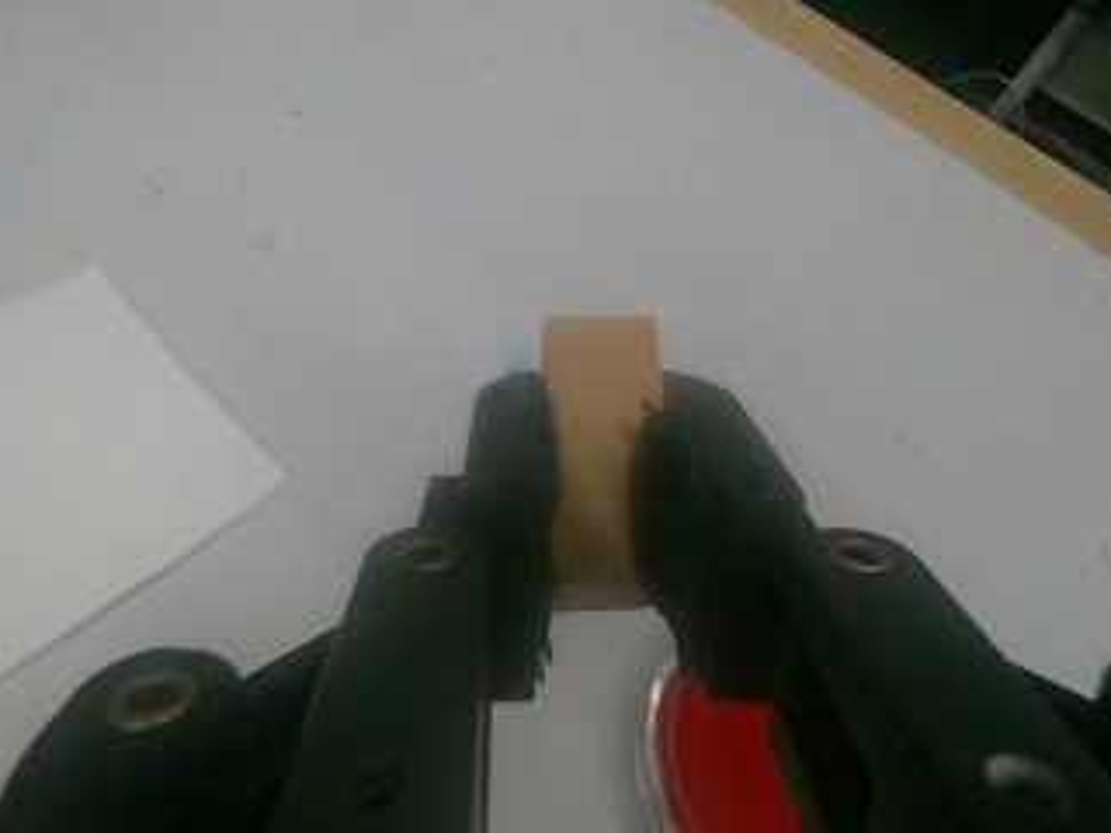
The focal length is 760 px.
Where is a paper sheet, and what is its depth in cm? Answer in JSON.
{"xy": [29, 463], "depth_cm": 19.8}
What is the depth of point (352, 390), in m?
0.229
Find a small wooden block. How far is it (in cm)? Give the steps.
Pixel: (616, 376)
Edges: (599, 318), (615, 606)
Size in pixels = √((615 - 599)² + (606 - 318)²) = 288 px
Real size ≈ 3.8 cm
Depth = focal length × real size / size in pixels = 760 × 3.8 / 288 = 10.0 cm
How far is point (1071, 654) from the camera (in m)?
0.226
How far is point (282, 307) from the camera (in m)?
0.242
